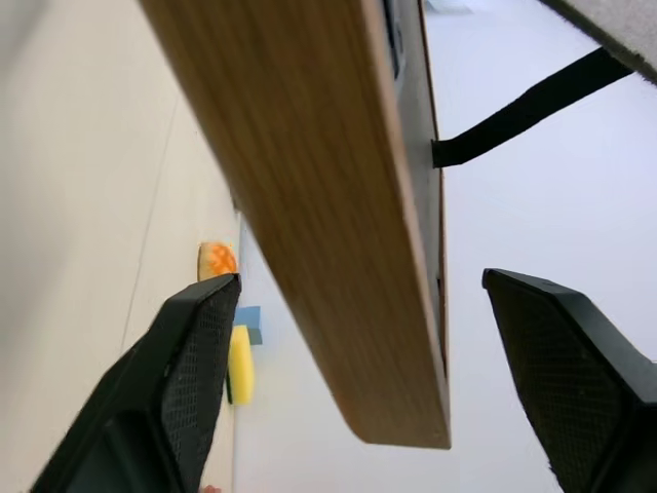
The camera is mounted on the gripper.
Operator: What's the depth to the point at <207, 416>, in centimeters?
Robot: 7.6 centimeters.
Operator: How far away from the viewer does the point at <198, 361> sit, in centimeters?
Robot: 7.2 centimeters.
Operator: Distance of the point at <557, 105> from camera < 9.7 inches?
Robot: Yes.
